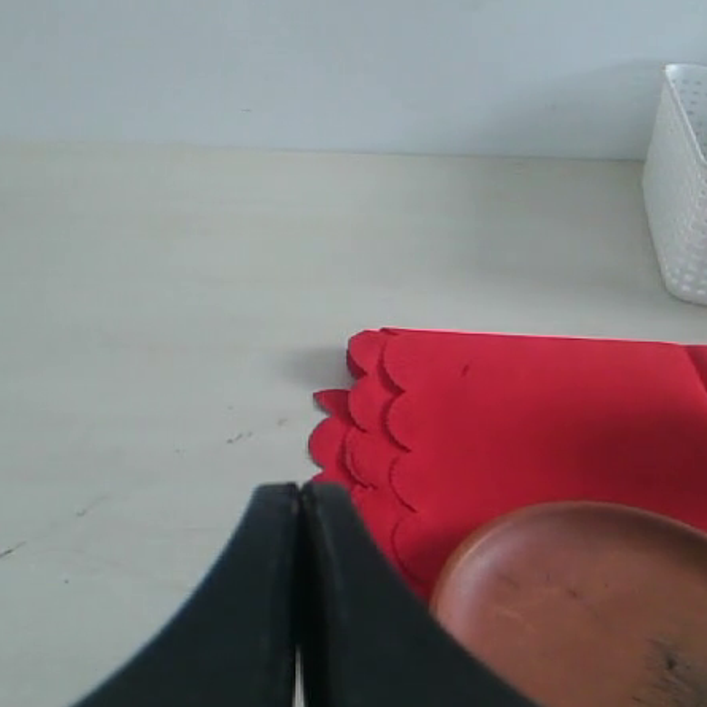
Question: Report the horizontal and vertical correction that brings the gripper in line with the plate at (x=618, y=623). I need it in centimetres.
Answer: right by 11.5 / down by 12.9

Question: how much further forward from the gripper tips to the plate at (x=618, y=623)
I need it in centimetres.
Answer: 13.1

